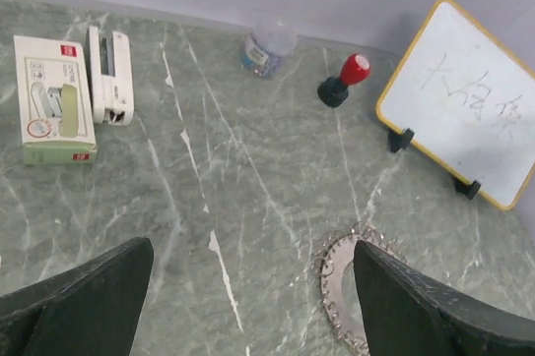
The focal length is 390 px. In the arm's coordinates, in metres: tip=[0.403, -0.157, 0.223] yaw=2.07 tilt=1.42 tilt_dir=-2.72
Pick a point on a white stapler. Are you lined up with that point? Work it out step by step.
White stapler: at (108, 65)
Going straight down, the gripper lands at: (143, 339)
Gap right in the picture ~ -0.083 m
Gap up in the picture ~ 0.242 m
Picture right, in the arm's axes = (cos(yaw), sin(yaw)) = (cos(2.07), sin(2.07)) = (-0.479, 0.878)
Picture up, in the arm's axes = (-sin(yaw), cos(yaw)) = (-0.878, -0.479)
Move = gap right * picture right + gap up * picture up = -0.083 * (-0.479, 0.878) + 0.242 * (-0.878, -0.479) = (-0.173, -0.189) m
Target = tip + move = (0.403, -0.157) + (-0.173, -0.189) = (0.230, -0.346) m
Distance to move = sqrt((-0.173)**2 + (-0.189)**2) = 0.256 m
Lined up (within 0.02 m)? 0.256 >= 0.02, so no
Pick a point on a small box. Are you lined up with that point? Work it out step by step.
Small box: at (54, 99)
Going straight down, the gripper lands at: (143, 339)
Gap right in the picture ~ -0.113 m
Gap up in the picture ~ 0.171 m
Picture right, in the arm's axes = (cos(yaw), sin(yaw)) = (cos(2.07), sin(2.07)) = (-0.479, 0.878)
Picture up, in the arm's axes = (-sin(yaw), cos(yaw)) = (-0.878, -0.479)
Move = gap right * picture right + gap up * picture up = -0.113 * (-0.479, 0.878) + 0.171 * (-0.878, -0.479) = (-0.096, -0.181) m
Target = tip + move = (0.403, -0.157) + (-0.096, -0.181) = (0.307, -0.338) m
Distance to move = sqrt((-0.096)**2 + (-0.181)**2) = 0.205 m
Lined up (within 0.02 m)? 0.205 >= 0.02, so no
